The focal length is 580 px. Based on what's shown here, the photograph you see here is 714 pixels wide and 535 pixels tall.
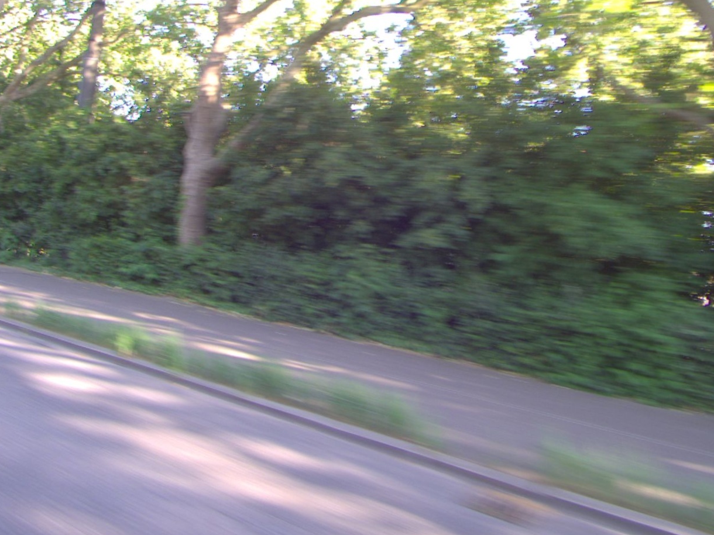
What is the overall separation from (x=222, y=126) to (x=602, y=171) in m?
9.14

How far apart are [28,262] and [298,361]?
11856mm

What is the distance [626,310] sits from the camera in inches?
350

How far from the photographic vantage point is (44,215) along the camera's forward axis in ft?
52.9

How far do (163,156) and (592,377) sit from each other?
34.8 ft

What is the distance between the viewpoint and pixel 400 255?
10.9 meters

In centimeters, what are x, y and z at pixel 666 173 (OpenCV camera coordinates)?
(494, -144, 927)

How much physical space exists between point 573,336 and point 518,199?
2.18m

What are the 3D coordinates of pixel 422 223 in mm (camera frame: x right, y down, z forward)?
(1250, -811, 11019)

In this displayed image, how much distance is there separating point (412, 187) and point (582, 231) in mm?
3352

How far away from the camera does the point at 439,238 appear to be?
958 cm

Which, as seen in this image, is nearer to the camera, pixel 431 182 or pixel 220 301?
pixel 431 182

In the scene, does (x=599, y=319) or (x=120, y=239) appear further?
(x=120, y=239)

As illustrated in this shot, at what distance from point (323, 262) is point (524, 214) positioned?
12.6ft

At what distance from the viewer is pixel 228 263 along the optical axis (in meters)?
11.9

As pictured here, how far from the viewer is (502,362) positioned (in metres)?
8.76

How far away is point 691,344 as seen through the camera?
7615mm

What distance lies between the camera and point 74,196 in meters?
15.7

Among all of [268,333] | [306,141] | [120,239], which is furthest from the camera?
[120,239]

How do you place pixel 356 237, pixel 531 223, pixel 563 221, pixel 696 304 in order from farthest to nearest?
pixel 356 237
pixel 531 223
pixel 563 221
pixel 696 304

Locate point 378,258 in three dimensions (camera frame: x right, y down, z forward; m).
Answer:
(0.40, -0.16, 10.59)

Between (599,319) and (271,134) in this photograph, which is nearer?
(599,319)

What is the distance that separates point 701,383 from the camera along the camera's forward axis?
7525 mm
